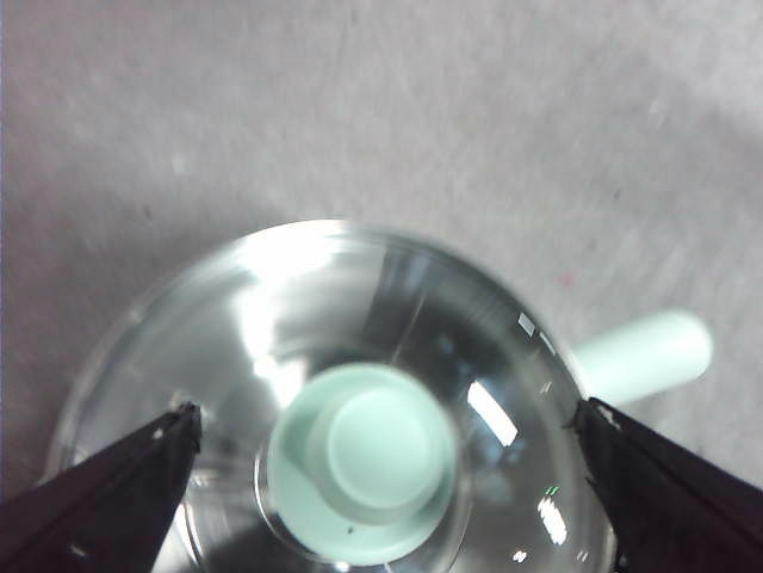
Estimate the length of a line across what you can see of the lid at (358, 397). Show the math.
True size ≈ 15.4 cm
Opposite edges: (72, 397), (578, 397)
Size in the image = 578 - 72 = 506 px
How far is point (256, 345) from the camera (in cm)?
20.5
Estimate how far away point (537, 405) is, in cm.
18.7
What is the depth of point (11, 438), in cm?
27.1
